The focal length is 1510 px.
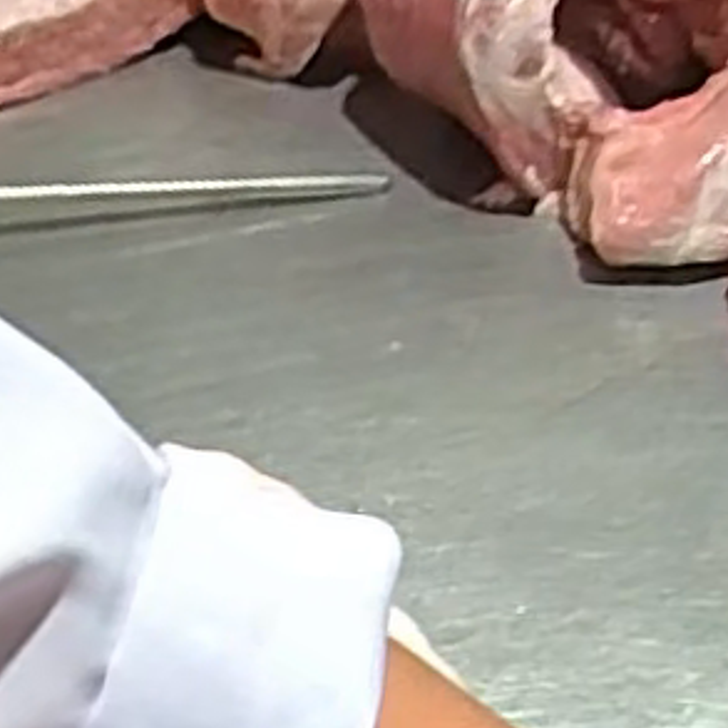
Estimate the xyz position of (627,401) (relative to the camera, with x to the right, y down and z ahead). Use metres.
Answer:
(0.132, 0.019, 0.756)

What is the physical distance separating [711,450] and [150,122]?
0.474 meters

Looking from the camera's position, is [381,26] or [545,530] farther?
[381,26]

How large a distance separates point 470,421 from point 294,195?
22.9 cm

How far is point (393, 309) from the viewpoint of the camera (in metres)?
0.825

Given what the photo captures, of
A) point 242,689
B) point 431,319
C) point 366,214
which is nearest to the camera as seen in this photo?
point 242,689

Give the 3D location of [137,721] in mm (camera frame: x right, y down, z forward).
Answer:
(-42, 66, 276)

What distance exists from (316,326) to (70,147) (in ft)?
0.898

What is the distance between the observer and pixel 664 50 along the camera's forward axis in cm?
96.3

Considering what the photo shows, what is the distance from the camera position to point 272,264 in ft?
2.838

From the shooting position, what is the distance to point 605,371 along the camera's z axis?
2.554 feet

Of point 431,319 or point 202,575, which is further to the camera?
point 431,319

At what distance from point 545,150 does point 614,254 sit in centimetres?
8.0

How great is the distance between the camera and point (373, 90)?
1014 millimetres

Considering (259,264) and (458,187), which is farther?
(458,187)

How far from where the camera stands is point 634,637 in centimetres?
63.0

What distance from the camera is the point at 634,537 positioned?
67.7 centimetres

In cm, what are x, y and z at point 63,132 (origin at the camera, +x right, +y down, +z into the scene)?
(-19.7, -15.1, 100.5)

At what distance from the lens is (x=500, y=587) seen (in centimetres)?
65.4

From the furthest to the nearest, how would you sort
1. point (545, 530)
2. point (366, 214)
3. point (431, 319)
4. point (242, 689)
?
1. point (366, 214)
2. point (431, 319)
3. point (545, 530)
4. point (242, 689)

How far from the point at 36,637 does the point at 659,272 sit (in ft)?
1.999

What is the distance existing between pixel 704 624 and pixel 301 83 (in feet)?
1.748

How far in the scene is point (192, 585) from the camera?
11.34 inches
